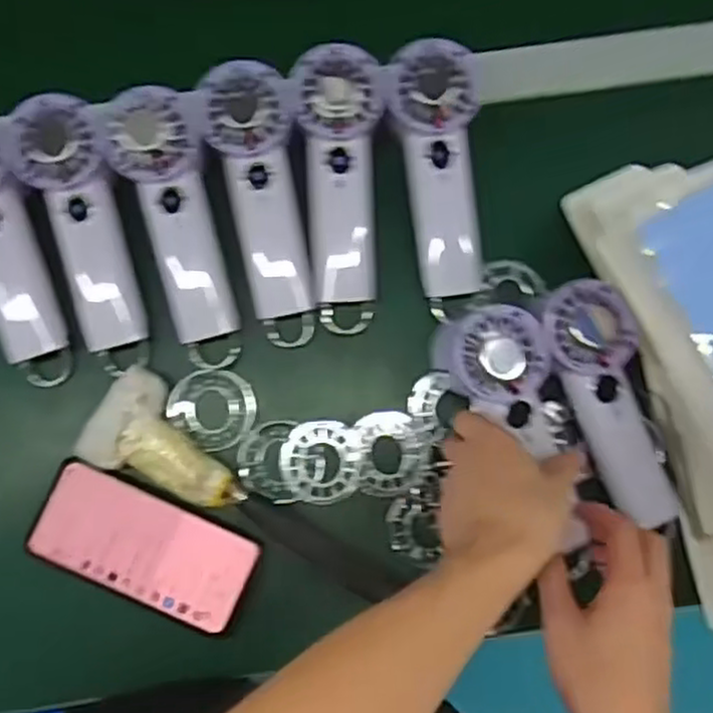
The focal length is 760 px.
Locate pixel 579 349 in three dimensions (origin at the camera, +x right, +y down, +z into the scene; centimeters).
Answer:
(14.9, -0.4, 50.8)

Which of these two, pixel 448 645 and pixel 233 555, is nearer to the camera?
pixel 448 645

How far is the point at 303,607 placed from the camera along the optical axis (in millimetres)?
560

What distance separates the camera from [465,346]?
49.8 cm

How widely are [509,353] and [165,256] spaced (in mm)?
249

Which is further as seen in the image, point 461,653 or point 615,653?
point 615,653

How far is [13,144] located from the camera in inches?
20.68

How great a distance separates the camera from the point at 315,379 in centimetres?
55.6

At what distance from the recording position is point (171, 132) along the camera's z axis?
52.4 centimetres

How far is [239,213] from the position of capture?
54.1 cm

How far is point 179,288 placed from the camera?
1.785 feet

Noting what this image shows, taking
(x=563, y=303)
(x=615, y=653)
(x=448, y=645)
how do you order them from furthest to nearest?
1. (x=563, y=303)
2. (x=615, y=653)
3. (x=448, y=645)

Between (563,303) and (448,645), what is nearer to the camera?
(448,645)

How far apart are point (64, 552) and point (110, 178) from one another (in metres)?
0.266

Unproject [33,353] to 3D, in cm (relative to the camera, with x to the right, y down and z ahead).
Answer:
(-22.9, -0.2, 54.0)

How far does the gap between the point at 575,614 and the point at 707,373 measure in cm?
15.9

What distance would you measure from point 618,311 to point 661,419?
96mm

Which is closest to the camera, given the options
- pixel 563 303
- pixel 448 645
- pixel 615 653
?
pixel 448 645

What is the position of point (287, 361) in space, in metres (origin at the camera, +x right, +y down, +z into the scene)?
(-0.050, 0.003, 0.557)

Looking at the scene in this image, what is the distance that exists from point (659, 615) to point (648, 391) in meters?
0.179

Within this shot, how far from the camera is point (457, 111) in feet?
1.739

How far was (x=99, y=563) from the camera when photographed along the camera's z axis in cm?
53.9

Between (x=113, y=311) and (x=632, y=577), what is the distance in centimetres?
38.2
